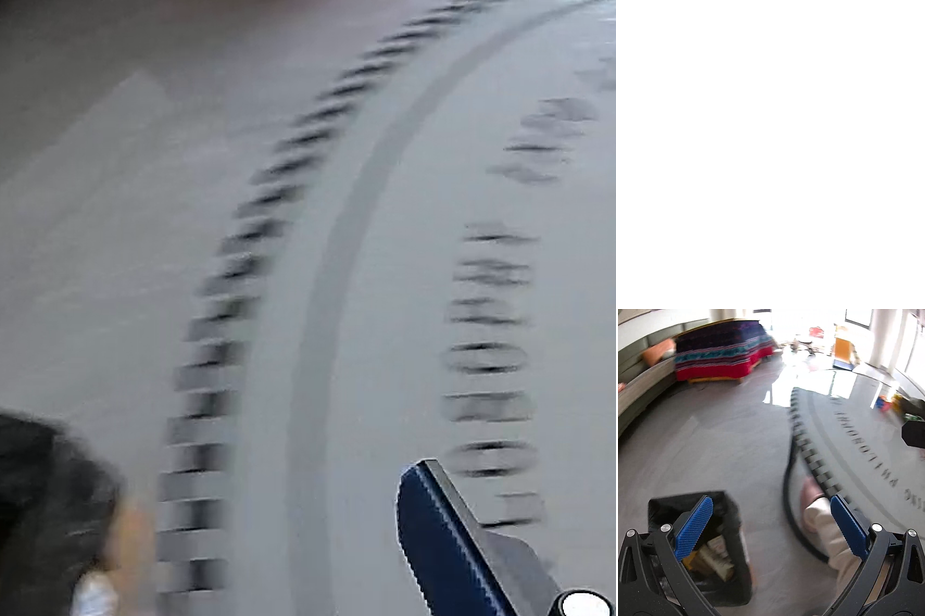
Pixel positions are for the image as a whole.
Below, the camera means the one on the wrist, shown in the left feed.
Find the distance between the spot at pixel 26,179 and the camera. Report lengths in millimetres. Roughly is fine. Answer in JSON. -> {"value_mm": 1045}
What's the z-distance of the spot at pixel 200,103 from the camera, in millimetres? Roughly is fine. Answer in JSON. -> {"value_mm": 1087}
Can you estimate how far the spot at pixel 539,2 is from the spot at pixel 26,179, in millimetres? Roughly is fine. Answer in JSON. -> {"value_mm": 901}
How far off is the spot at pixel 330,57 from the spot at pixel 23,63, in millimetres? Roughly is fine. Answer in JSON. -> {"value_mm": 682}
